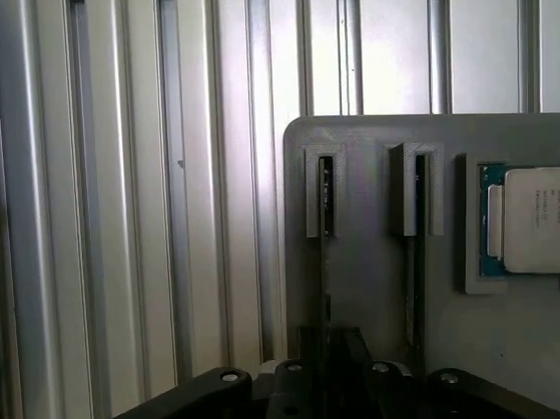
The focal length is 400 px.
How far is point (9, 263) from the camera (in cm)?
17.5
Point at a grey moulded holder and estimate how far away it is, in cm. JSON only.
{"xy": [370, 255], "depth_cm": 16.8}
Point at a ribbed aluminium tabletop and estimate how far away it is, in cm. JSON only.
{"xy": [129, 225], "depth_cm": 17.4}
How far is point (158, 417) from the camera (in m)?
0.081
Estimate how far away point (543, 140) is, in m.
0.165
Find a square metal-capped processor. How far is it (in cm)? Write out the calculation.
Position in the image: (549, 220)
Edges: (551, 167), (551, 273)
Span in the image = 273 − 167 = 106 px
Physical span ≈ 4.2 cm
Depth = focal length × physical span / span in the image = 400 × 4.2 / 106 = 15.8 cm
